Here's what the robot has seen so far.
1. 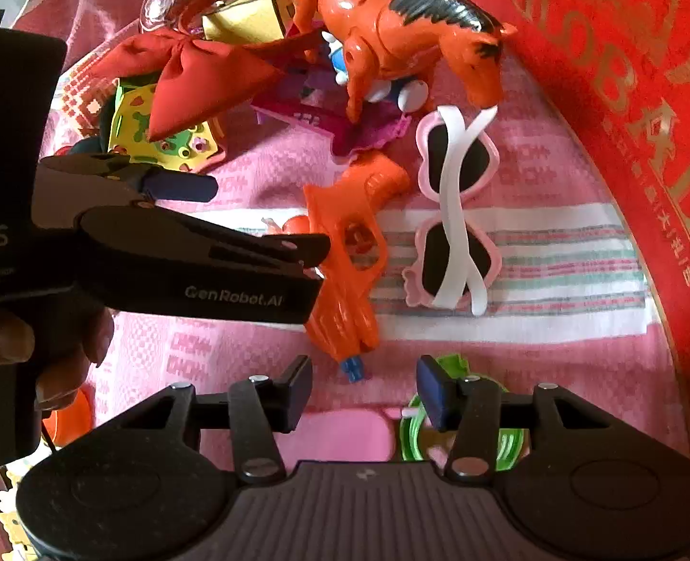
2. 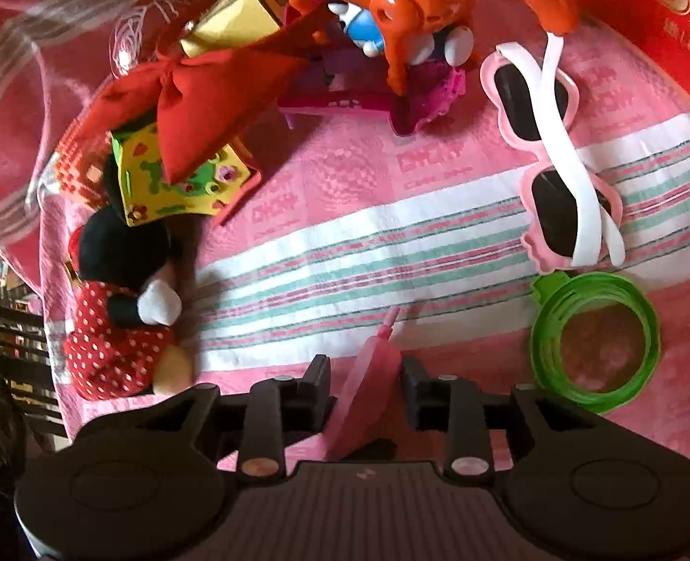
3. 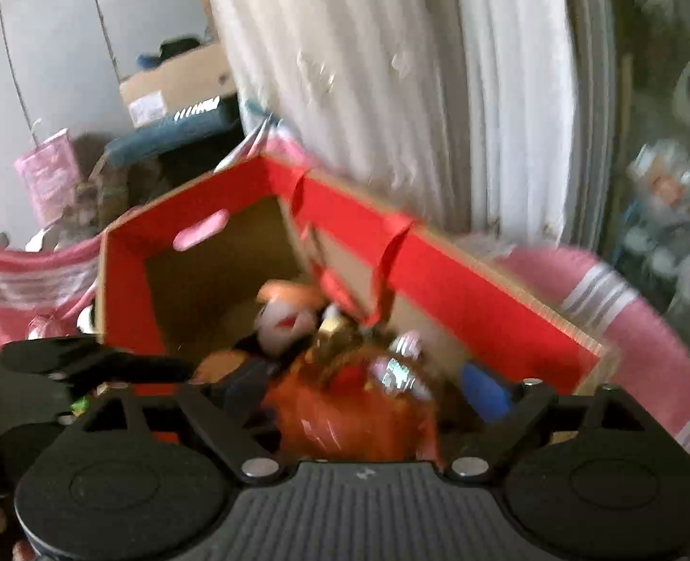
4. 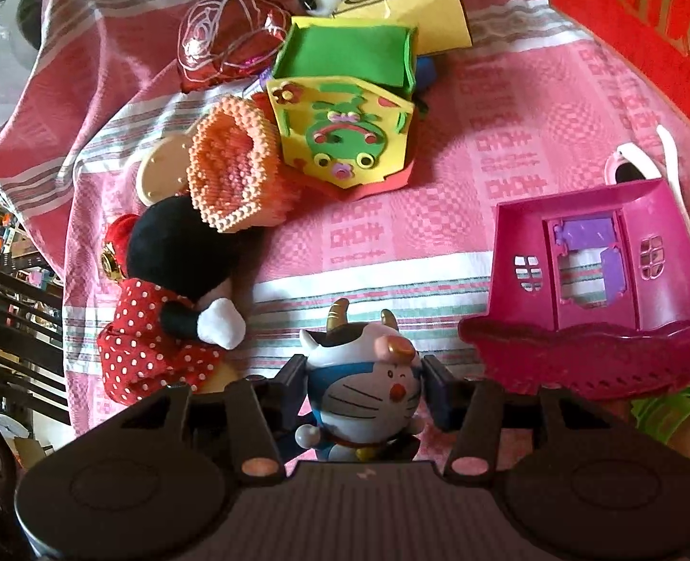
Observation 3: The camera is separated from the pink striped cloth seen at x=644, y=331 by 12.7 in.
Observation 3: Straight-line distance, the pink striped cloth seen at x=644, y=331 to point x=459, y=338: 11.3 in.
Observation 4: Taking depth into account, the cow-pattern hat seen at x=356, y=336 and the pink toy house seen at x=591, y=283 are 5.6 in apart.
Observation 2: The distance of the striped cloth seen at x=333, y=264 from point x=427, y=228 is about 2.4 in.
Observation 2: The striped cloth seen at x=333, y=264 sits 8.4 in from the camera.
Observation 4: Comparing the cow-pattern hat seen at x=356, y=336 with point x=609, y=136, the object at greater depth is point x=609, y=136.
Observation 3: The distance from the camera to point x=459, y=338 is 10.2 in.
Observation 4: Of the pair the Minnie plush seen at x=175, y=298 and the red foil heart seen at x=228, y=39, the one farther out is the red foil heart.
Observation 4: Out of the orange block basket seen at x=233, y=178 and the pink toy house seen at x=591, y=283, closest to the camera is the pink toy house.
